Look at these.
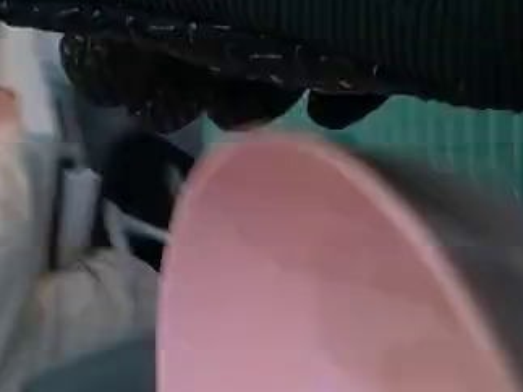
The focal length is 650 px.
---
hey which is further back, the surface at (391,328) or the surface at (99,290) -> The surface at (99,290) is the farther one.
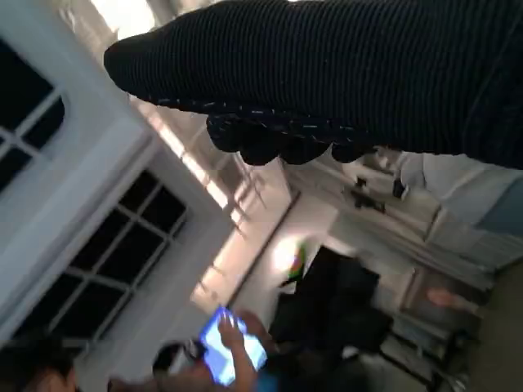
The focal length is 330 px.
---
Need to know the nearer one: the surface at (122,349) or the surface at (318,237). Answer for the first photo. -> It's the surface at (318,237).
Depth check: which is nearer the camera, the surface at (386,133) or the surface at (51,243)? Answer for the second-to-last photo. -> The surface at (386,133), it seems.
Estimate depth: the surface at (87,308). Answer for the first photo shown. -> 100.3 cm, roughly.
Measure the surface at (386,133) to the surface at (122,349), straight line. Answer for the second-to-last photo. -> They're about 70.0 cm apart.
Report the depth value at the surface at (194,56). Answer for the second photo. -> Approximately 6.7 cm.
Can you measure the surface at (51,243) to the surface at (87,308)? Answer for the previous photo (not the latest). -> Roughly 11.9 cm.
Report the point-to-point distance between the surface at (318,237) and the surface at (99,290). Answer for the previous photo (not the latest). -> approx 91.3 cm
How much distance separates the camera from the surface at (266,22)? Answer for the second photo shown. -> 6.0 cm from the camera.
